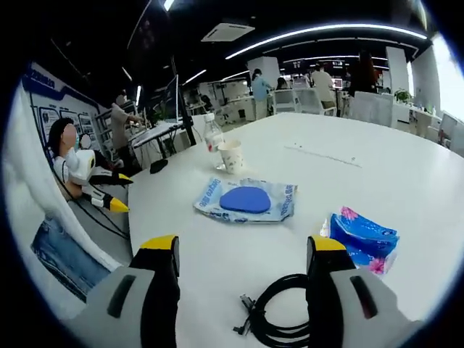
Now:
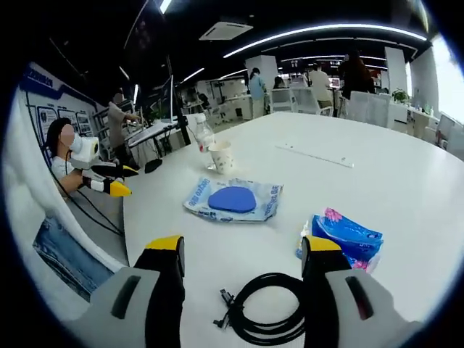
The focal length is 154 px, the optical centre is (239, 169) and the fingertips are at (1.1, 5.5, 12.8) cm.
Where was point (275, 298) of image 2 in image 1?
[298, 300]
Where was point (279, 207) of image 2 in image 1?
[295, 206]
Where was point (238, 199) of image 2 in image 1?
[251, 199]
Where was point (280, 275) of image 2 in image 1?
[301, 276]
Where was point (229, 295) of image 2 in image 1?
[250, 300]
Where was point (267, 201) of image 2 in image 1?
[282, 200]
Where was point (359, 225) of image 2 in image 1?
[374, 222]
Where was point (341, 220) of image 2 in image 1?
[357, 219]
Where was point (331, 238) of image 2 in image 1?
[349, 236]
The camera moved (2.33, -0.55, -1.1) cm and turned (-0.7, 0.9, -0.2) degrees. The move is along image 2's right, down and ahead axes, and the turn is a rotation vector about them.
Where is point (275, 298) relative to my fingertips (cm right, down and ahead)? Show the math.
In image 1: (298, 300)
Lens distortion: too large to triangulate
Depth by eye ≈ 14.5 cm
Right of the camera ≈ 4.8 cm
Down from the camera ≈ 17.2 cm
Offset = (right, down, depth) - fingertips = (4.8, 17.2, 14.5) - (1.1, 5.5, 12.8) = (3.7, 11.7, 1.7) cm
Between the fingers? no
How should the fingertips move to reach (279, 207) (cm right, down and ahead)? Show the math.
In image 1: (295, 206)
Lens distortion: too large to triangulate
Depth by eye ≈ 30.1 cm
Right of the camera ≈ 8.1 cm
Down from the camera ≈ 7.8 cm
Offset = (right, down, depth) - fingertips = (8.1, 7.8, 30.1) - (1.1, 5.5, 12.8) = (7.0, 2.3, 17.3) cm
Between the fingers? no
